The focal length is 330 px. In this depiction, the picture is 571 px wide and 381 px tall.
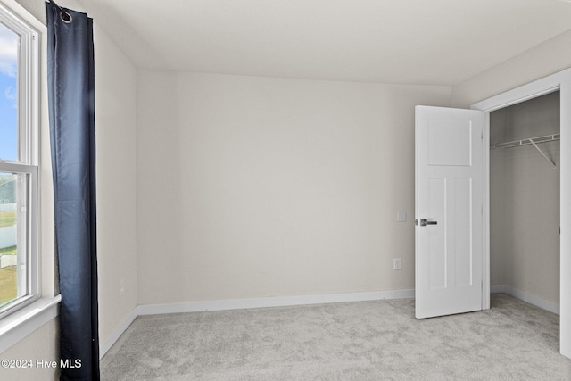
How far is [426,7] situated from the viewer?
2.23 meters

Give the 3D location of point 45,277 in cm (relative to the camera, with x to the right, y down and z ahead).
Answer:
(-138, 50, 192)

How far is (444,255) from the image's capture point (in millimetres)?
3336

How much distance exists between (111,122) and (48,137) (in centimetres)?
83

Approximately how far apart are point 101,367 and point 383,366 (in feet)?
6.55

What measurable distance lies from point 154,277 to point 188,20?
2.42 m

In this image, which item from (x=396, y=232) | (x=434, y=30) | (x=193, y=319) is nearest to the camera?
(x=434, y=30)

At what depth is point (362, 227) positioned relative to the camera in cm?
380

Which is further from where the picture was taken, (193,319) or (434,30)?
(193,319)

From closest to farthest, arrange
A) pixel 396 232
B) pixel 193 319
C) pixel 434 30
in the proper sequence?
pixel 434 30, pixel 193 319, pixel 396 232

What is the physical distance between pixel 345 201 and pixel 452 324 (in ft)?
5.14

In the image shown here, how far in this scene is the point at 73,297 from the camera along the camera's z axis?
1.92m

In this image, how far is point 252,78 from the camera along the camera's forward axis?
140 inches

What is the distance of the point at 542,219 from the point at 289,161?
2822mm

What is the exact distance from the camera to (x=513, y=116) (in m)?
4.00

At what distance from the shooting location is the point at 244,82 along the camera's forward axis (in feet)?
11.6

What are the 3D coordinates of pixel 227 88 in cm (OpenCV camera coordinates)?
(-61, -107, 351)

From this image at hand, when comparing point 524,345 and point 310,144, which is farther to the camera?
point 310,144

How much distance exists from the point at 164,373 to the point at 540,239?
3936 millimetres

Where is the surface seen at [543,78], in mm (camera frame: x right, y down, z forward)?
(2127, -919, 2756)

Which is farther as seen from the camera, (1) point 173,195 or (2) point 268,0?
(1) point 173,195

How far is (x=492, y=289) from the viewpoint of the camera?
4098 millimetres

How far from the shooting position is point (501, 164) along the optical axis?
13.5ft
